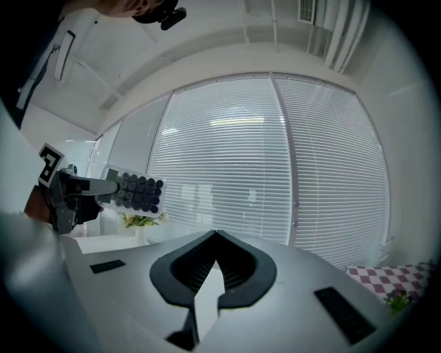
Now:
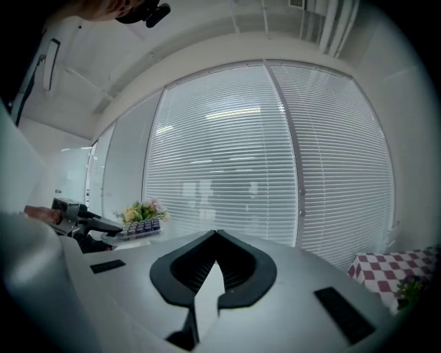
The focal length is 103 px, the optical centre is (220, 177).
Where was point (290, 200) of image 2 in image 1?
[284, 211]
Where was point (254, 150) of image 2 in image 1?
[254, 160]
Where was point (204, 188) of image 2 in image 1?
[203, 193]
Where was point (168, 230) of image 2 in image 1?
[166, 232]
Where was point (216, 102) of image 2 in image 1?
[221, 109]
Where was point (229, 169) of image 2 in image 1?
[228, 176]
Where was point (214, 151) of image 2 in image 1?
[216, 156]
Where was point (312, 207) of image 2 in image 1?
[305, 218]
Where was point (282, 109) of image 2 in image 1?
[283, 120]
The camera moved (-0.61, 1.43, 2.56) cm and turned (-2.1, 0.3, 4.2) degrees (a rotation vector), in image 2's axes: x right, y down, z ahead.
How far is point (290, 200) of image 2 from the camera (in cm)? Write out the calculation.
Match in image 1: (284, 211)
Lens distortion: too large to triangulate
Depth by eye ≈ 45.2 cm
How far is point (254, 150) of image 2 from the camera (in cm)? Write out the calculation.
Match in image 1: (254, 160)
Lens distortion: small
With the camera's turn undone = (254, 160) rotated by (2.1, -0.3, -4.2) degrees = (252, 154)
Shift in y = 154 − 150 = 4 px, too small to triangulate
Depth by eye ≈ 52.6 cm
